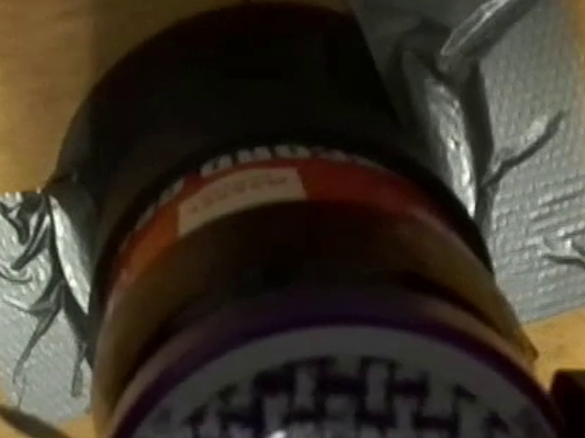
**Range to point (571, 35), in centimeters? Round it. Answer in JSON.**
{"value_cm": 26}

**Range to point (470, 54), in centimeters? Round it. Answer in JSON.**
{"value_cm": 26}

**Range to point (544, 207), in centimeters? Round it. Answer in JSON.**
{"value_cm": 28}

